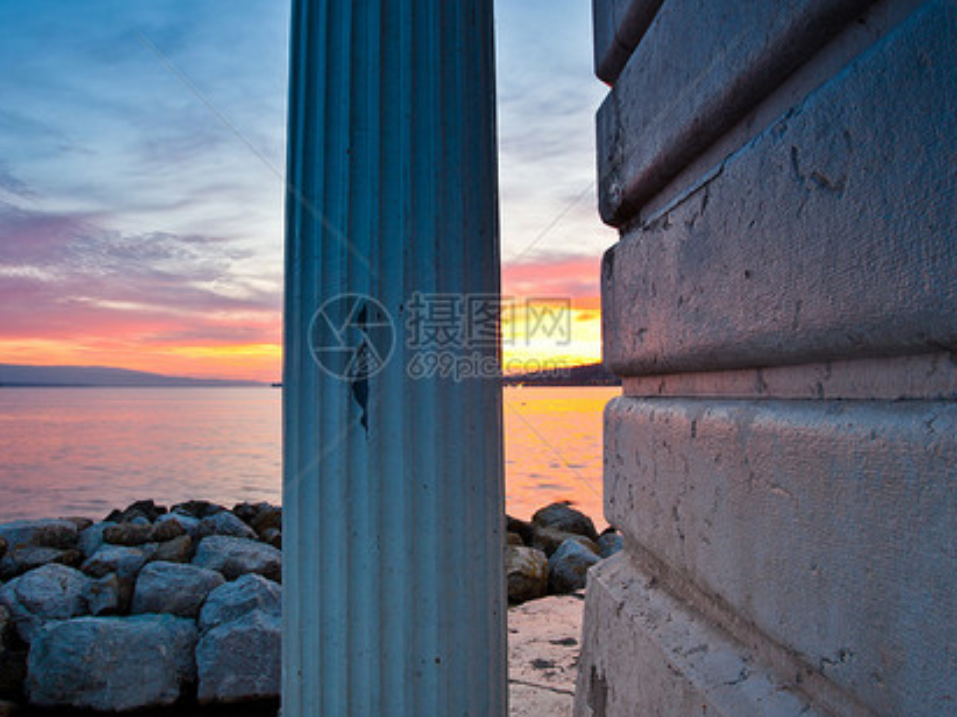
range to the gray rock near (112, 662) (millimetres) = 4832
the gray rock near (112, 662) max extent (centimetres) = 95.0
